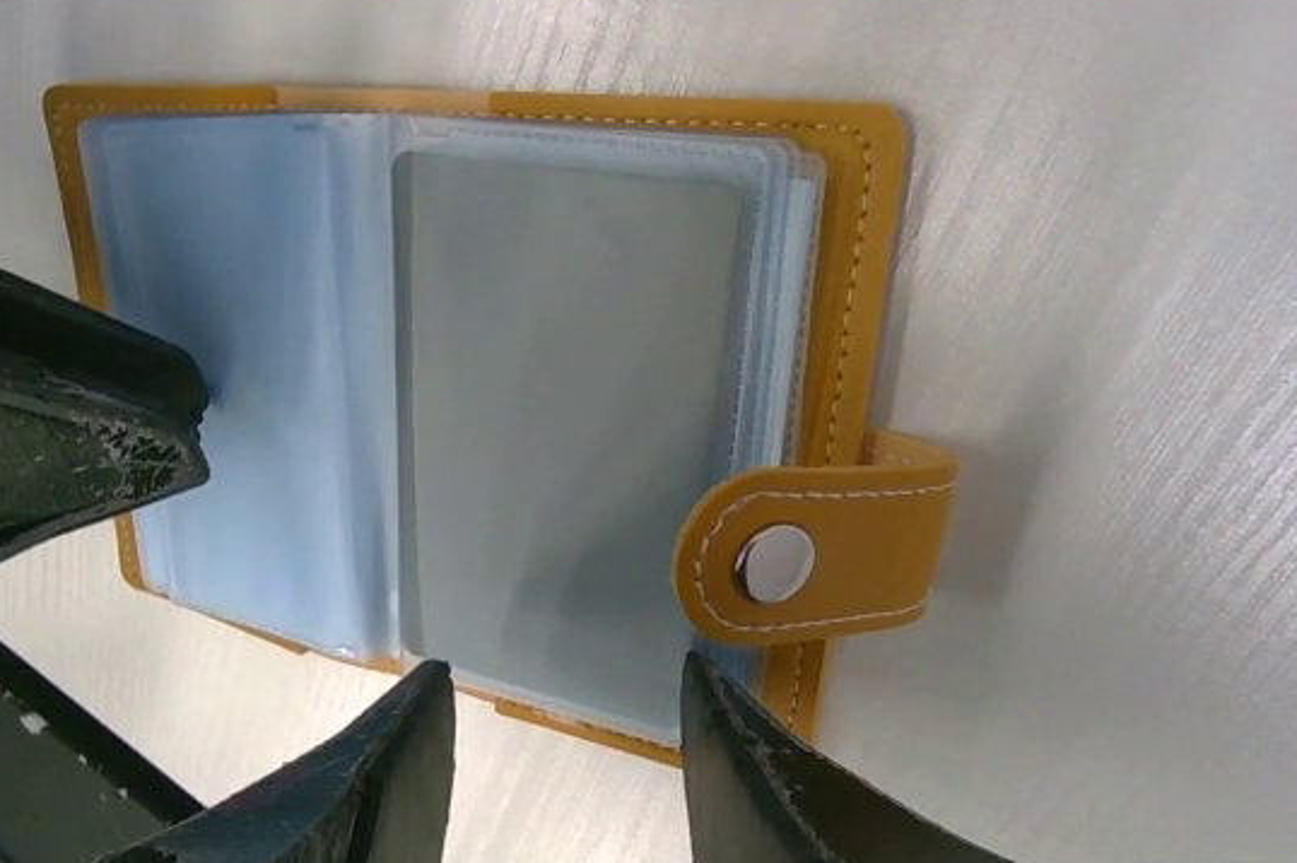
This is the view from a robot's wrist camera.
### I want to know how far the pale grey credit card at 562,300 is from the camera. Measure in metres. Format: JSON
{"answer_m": 0.138}

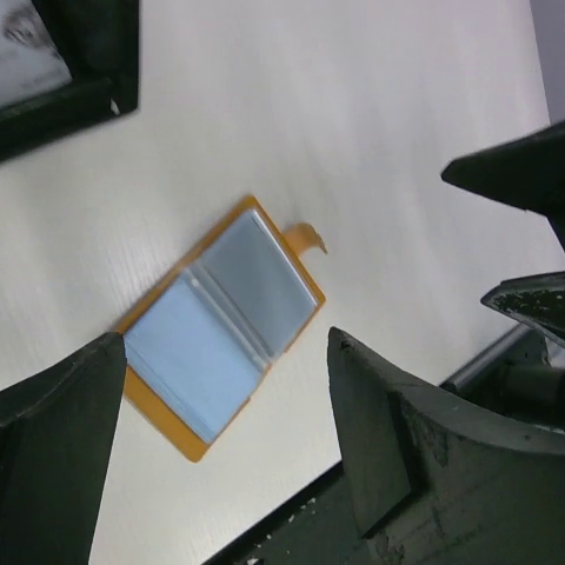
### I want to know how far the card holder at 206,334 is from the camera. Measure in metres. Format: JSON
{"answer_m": 0.299}

